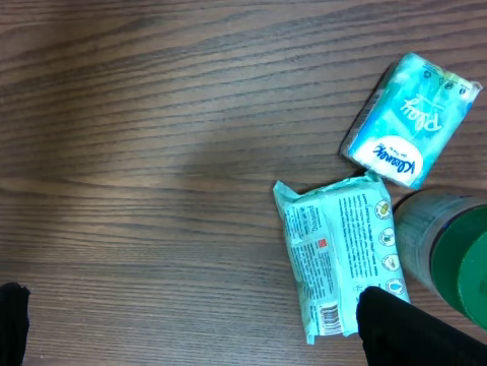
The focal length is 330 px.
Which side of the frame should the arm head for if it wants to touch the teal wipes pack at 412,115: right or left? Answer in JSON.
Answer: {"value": "right"}
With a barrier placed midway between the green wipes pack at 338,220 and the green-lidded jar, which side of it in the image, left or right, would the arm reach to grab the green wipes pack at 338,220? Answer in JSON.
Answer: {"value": "left"}
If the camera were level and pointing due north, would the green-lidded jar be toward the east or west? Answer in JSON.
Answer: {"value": "east"}
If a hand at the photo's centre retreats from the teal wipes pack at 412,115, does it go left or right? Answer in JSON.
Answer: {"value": "left"}
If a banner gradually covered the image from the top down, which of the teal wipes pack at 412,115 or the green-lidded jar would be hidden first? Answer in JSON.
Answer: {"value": "the teal wipes pack"}
